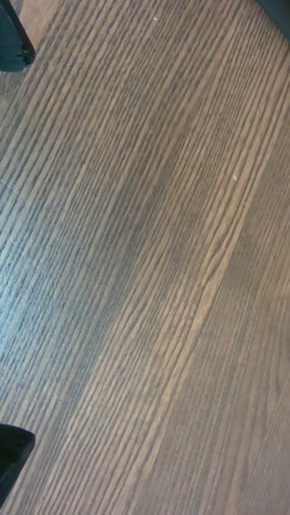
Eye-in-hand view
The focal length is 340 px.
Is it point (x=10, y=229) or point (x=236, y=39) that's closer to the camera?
point (x=10, y=229)

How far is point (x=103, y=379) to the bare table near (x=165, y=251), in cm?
8.0 centimetres

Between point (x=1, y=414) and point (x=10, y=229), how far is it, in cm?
8.0 centimetres

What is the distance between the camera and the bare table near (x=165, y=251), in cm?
19.7 centimetres

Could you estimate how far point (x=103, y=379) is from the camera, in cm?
18.9 centimetres

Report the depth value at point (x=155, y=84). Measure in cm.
17.2 centimetres

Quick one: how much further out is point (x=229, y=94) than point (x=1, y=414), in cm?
11.0 centimetres

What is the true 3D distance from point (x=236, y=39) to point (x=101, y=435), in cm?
24.8 centimetres

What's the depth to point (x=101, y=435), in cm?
19.5 centimetres

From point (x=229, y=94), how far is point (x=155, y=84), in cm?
5.7 centimetres

